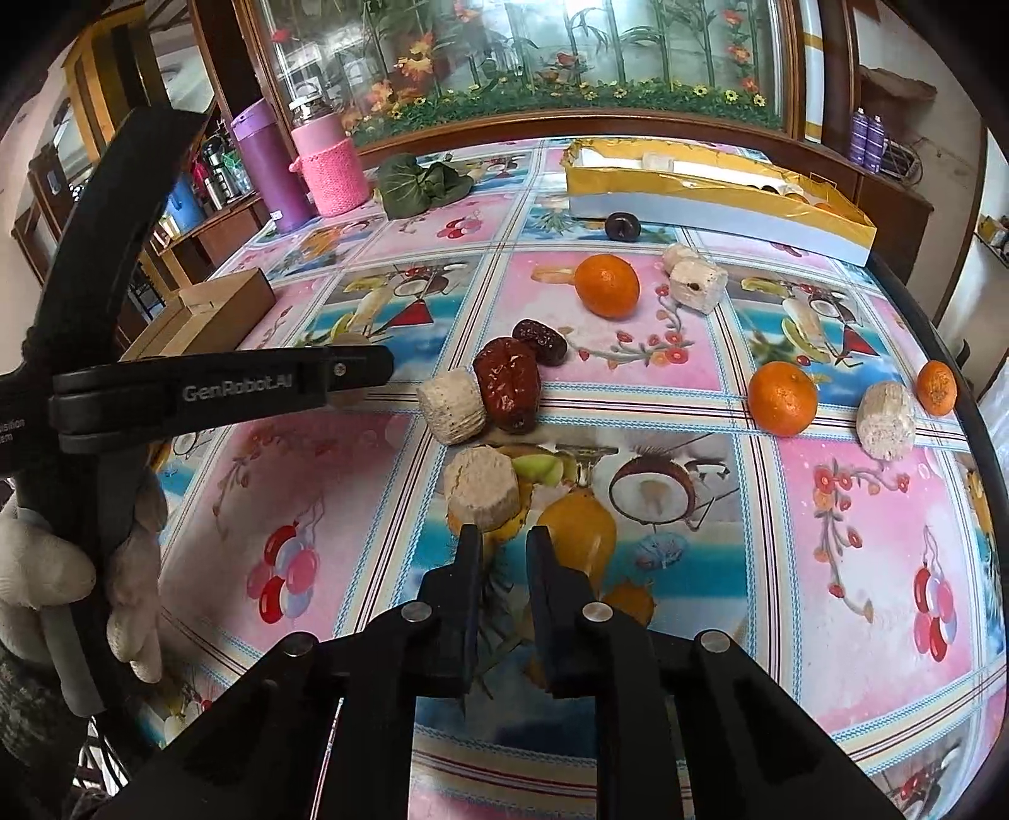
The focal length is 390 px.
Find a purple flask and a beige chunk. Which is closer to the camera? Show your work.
Purple flask: at (278, 186), depth ~ 40.2 cm
Beige chunk: at (481, 485), depth ~ 13.7 cm
Depths: 13.7 < 40.2
Answer: beige chunk
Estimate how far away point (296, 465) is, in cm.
17.6
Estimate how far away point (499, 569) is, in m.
0.13
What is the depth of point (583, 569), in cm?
12.5
